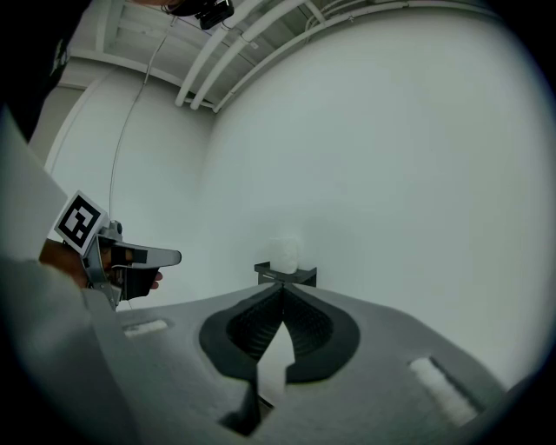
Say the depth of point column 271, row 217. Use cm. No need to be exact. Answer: 52
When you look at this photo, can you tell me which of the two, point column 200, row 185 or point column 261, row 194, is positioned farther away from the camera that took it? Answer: point column 200, row 185
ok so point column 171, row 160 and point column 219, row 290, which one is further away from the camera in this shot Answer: point column 171, row 160
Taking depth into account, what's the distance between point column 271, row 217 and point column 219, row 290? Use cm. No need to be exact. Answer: 63
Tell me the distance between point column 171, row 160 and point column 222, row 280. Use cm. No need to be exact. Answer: 116
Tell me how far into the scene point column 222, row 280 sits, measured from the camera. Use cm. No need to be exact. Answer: 73
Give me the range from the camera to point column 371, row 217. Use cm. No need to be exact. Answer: 30
